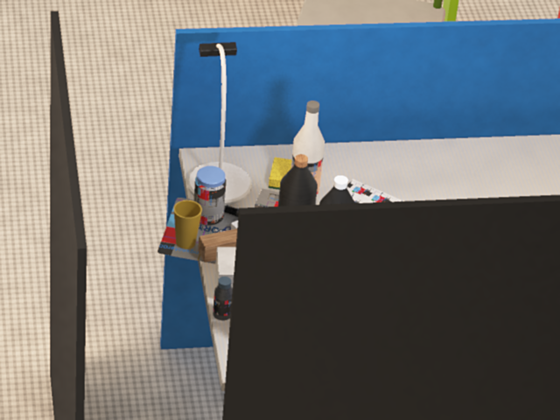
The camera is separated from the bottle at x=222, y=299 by 4.65 m.
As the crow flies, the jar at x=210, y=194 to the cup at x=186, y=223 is 0.11 m.
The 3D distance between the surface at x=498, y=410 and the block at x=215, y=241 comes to 0.79 m.
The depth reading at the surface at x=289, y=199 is 4.70 m.
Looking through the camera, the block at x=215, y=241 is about 4.82 m away.
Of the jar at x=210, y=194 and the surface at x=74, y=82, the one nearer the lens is the jar at x=210, y=194.
